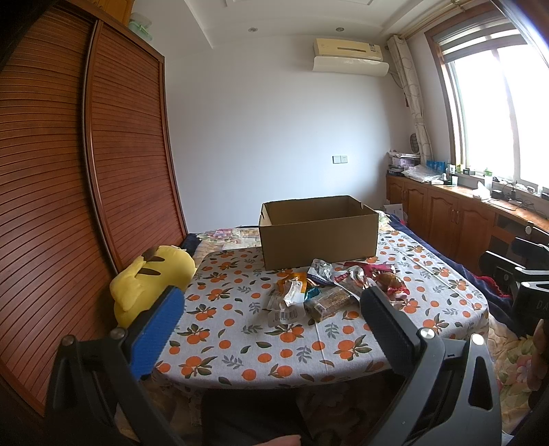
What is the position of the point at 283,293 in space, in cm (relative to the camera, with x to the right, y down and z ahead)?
(2.2, 13.6, 41.7)

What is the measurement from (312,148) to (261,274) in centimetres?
193.6

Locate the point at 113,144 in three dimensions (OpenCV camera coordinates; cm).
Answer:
(-67.7, -35.0, 65.0)

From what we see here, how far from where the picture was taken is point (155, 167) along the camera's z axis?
3.388 feet

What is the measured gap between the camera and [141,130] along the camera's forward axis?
86.6cm

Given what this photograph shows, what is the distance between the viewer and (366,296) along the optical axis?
0.10 meters

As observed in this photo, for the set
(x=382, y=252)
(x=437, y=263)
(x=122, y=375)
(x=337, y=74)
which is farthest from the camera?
(x=337, y=74)

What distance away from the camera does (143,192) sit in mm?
908

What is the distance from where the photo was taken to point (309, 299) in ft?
1.26

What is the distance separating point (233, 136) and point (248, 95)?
49.9 cm

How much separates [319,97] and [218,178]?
1446 millimetres

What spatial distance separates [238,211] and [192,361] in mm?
2138

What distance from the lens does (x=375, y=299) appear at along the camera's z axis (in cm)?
9.3

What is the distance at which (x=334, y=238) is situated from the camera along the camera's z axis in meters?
0.51

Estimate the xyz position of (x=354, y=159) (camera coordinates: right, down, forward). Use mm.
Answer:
(913, -760, 2178)

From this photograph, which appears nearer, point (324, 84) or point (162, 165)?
point (162, 165)

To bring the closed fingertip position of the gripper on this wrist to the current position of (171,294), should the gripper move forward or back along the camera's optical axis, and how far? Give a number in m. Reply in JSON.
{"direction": "back", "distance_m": 0.034}

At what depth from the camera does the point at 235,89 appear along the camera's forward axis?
190.4 cm

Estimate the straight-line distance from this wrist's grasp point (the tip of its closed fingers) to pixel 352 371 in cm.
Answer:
23.8

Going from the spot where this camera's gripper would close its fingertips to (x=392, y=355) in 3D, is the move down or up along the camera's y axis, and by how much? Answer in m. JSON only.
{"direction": "down", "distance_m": 0.022}

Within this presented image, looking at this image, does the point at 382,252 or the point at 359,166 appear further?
the point at 359,166

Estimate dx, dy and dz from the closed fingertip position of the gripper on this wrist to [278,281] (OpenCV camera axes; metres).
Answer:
(0.012, 0.093, 0.351)

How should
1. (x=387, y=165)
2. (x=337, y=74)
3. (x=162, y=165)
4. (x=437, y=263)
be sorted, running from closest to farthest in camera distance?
(x=437, y=263) < (x=162, y=165) < (x=337, y=74) < (x=387, y=165)

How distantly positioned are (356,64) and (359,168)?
1.22 meters

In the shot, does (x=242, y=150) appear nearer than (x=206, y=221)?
Yes

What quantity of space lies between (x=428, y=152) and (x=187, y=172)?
2.67 meters

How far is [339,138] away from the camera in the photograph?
210.4 cm
